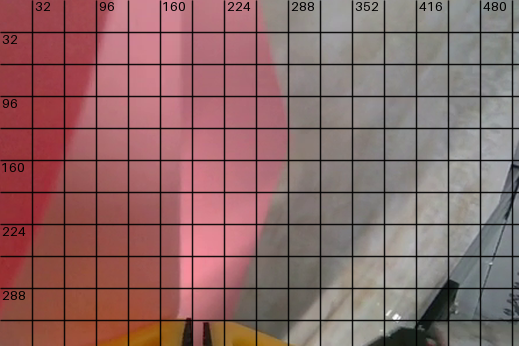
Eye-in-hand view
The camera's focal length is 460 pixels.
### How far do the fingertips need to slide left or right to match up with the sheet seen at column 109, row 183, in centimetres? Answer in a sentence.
I'd say 2.0 cm to the left.

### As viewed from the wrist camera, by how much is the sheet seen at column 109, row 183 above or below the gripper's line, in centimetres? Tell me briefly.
Around 2.5 cm up, I think.

